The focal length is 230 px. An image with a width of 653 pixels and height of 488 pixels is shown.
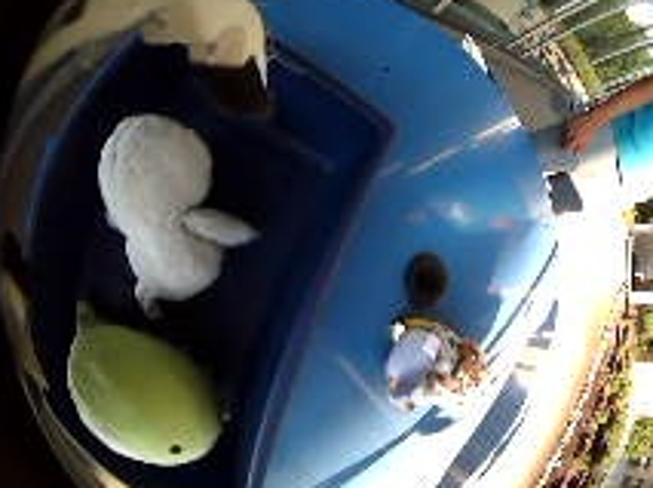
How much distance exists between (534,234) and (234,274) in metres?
0.575

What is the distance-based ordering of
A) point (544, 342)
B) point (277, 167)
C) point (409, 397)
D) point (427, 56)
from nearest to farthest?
point (409, 397) → point (277, 167) → point (427, 56) → point (544, 342)

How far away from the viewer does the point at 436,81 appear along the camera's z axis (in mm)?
313

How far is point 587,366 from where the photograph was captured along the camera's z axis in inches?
77.65

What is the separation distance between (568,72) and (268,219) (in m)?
5.865

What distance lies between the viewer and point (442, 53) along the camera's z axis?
323 mm

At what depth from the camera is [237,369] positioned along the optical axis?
0.215m

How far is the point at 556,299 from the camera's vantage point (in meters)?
0.408

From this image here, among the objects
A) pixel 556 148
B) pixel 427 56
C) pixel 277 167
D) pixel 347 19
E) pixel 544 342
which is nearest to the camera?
pixel 277 167

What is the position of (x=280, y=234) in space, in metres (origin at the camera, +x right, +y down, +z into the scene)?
(-0.045, -0.008, 0.234)

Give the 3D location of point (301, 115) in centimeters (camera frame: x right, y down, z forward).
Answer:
(-2.9, -11.6, 20.1)

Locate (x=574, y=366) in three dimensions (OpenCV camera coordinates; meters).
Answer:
(3.265, 1.965, 1.784)

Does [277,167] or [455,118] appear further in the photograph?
[455,118]

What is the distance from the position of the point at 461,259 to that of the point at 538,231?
30.0cm

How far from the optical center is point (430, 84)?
0.309m

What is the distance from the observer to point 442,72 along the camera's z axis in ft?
1.046

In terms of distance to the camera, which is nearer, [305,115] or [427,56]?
[305,115]

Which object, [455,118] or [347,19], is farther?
[455,118]

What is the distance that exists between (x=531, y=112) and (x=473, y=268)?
8.966 feet

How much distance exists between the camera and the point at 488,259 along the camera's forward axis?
32.6 cm

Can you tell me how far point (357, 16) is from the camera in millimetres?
275

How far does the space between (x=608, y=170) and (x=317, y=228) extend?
888 mm

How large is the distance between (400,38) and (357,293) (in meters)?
0.416
